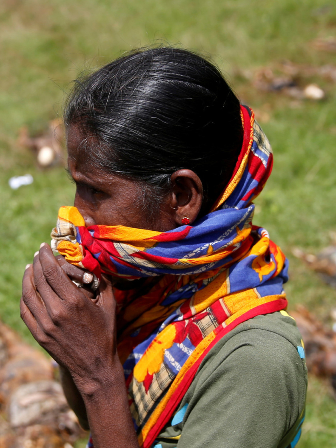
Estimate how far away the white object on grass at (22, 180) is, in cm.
682.8
